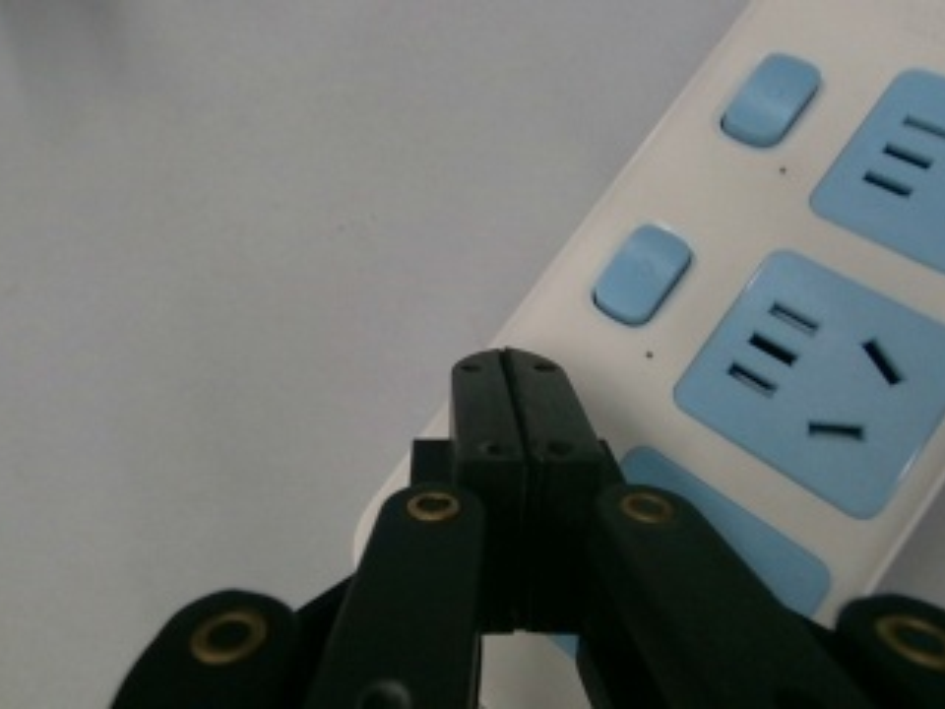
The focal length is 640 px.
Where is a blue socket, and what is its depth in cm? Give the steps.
Location: (825, 382)
Edges: (768, 465), (878, 294)
Size in the image = √((878 - 768)² + (465 - 294)²) = 203 px
Actual size ≈ 3.4 cm
Depth = focal length · actual size / size in the image = 640 · 3.4 / 203 = 10.7 cm
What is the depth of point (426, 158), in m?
0.17
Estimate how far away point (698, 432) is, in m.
0.10
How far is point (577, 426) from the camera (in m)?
0.08
